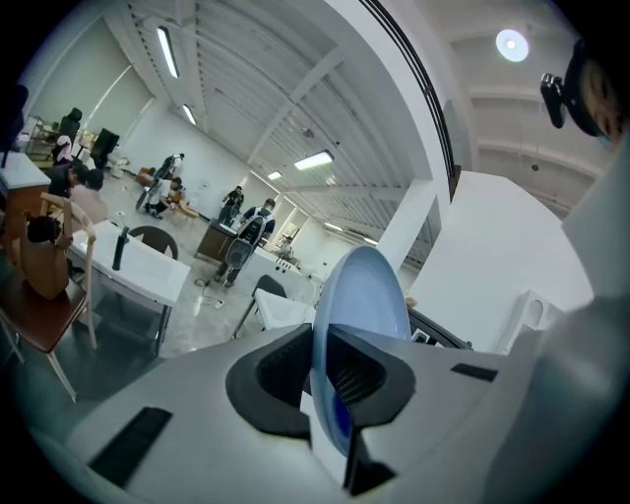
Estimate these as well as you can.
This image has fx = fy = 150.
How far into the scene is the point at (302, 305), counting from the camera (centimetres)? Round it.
151 cm
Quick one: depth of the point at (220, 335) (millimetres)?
1328 mm
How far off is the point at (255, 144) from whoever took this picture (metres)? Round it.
3.30 m
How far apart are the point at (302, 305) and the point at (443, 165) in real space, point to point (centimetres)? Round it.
230 cm
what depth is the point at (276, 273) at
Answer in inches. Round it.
135 in
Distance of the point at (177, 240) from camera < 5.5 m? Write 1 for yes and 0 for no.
1
